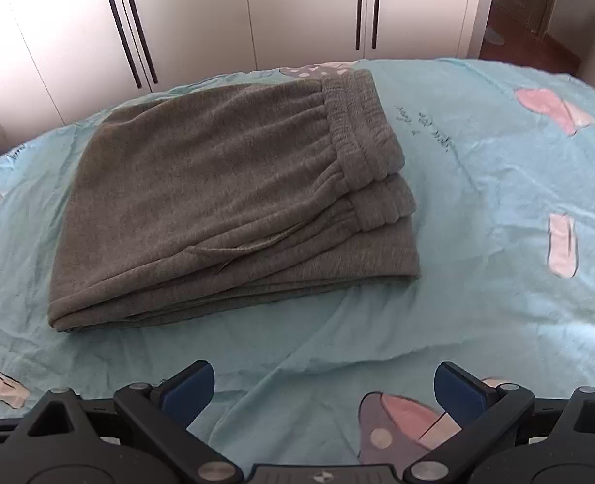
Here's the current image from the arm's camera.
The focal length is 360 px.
Input: depth of pixel (582, 245)
(Unit: cm)
Output: About 29.6 cm.
Input: From the camera, how far is pixel (503, 217) (cm)?
Output: About 32.6 cm.
Input: What is the Euclidean distance between the elastic waistband at pixel (362, 113) and the grey pants at pixel (231, 200) (cm)?
Output: About 13.7 cm.
Input: depth from camera for the elastic waistband at pixel (362, 113)
(Unit: cm)
Output: About 29.9 cm.
Input: How far do you reckon the light blue bedsheet at pixel (502, 253) is from pixel (484, 123) (cm)?
Output: About 20.6 cm.
Input: what depth is the light blue bedsheet at pixel (502, 253) at
(Unit: cm)
Output: About 30.4 cm.
Input: Who's farther from the camera here, pixel (484, 442) or the grey pants at pixel (231, 200)?
Output: The grey pants at pixel (231, 200).
